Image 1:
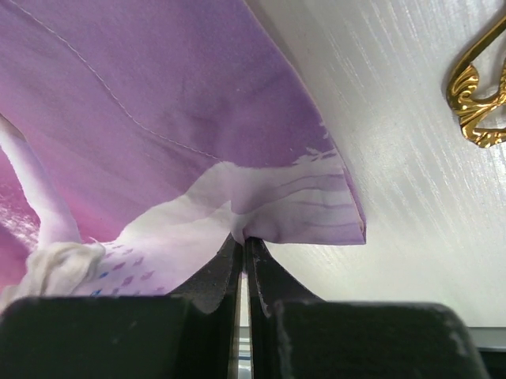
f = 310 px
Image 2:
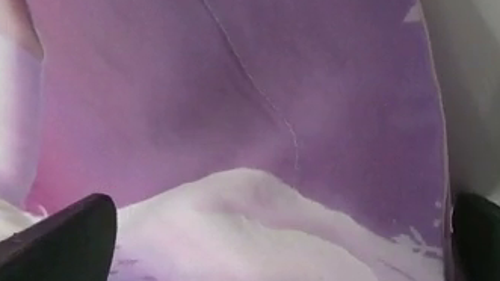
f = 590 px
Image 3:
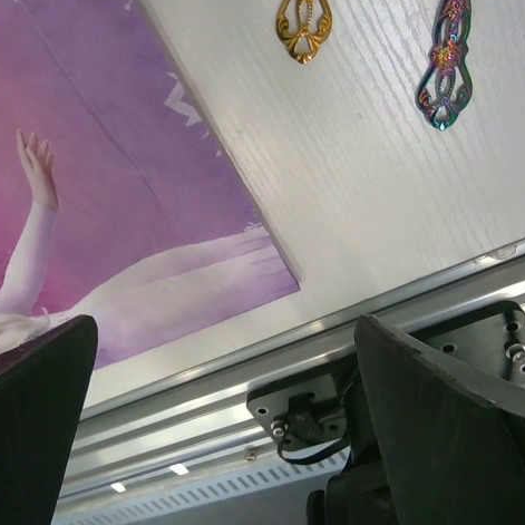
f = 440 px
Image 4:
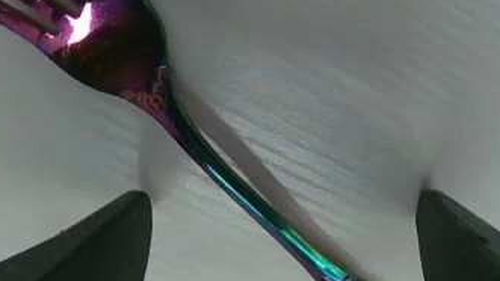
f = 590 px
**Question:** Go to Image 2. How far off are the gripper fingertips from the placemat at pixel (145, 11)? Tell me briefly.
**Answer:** It measures 5.7 centimeters.

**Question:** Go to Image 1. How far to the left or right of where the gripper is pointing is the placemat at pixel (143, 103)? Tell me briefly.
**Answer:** Close to 3.0 centimeters to the left.

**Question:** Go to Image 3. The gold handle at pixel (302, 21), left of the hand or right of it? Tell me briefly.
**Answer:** Easy: right.

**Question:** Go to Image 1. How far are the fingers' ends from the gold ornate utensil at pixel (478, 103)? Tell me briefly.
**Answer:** Around 10.4 centimeters to the gold ornate utensil at pixel (478, 103).

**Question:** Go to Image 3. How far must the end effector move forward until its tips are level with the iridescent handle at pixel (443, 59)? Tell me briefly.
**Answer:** 12.4 centimeters along the approach axis.

